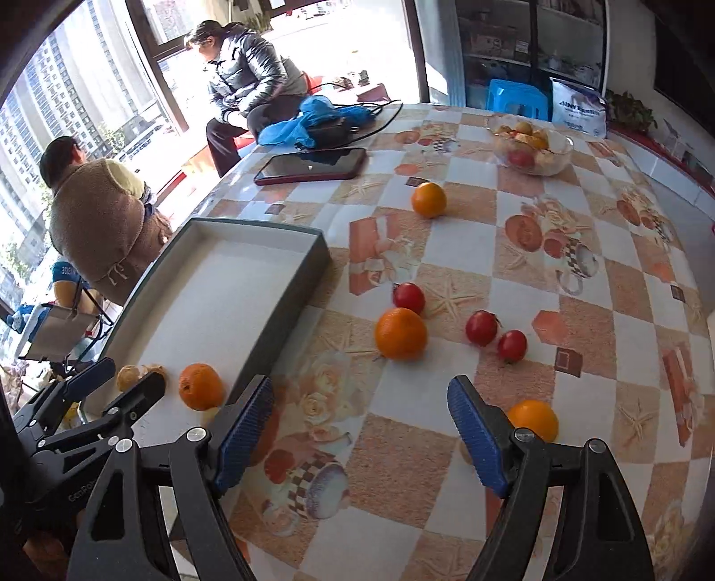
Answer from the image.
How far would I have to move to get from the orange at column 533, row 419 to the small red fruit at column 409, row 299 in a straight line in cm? 11.7 cm
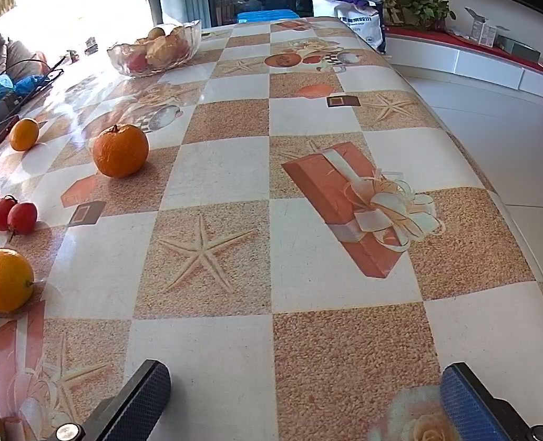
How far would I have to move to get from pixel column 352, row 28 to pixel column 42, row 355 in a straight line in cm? 167.1 cm
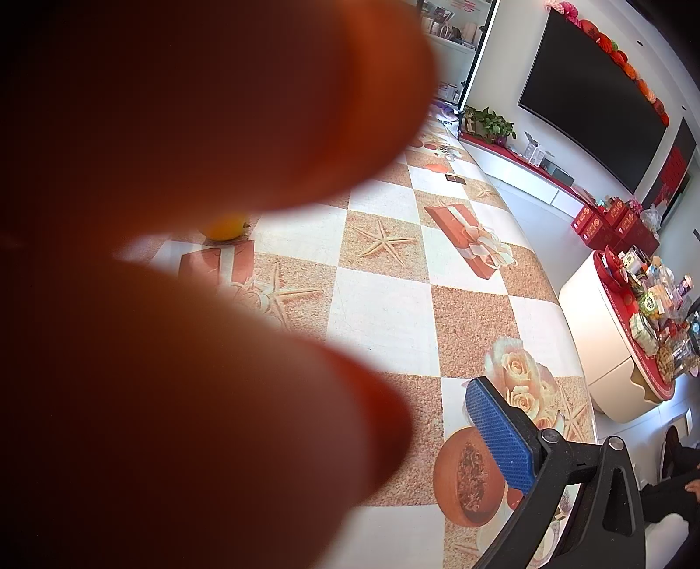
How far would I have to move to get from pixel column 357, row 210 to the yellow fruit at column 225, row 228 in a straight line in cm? 10.4 cm
